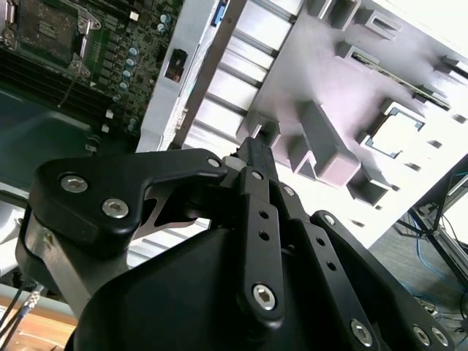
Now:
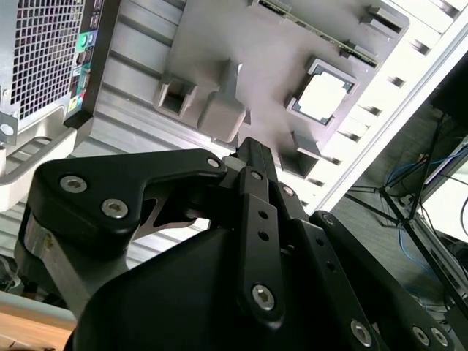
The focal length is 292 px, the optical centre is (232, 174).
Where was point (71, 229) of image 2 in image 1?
on the gripper
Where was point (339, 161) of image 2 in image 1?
[398, 188]
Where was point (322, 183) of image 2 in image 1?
[380, 207]
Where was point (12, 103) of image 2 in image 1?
hidden
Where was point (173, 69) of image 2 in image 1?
[259, 108]
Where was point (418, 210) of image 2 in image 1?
[439, 220]
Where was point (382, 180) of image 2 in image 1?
hidden
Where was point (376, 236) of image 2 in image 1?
[394, 244]
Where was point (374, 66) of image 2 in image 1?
[448, 109]
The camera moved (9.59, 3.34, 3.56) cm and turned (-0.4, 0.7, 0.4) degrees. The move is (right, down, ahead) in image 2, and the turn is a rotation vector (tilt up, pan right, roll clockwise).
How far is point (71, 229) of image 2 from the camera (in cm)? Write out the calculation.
Same point in image 1: it moves with the camera, so can't triangulate
Estimated depth ≈ 6.9 cm
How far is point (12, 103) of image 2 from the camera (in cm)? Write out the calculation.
Same point in image 1: hidden, so can't triangulate
Estimated depth ≈ 20.8 cm
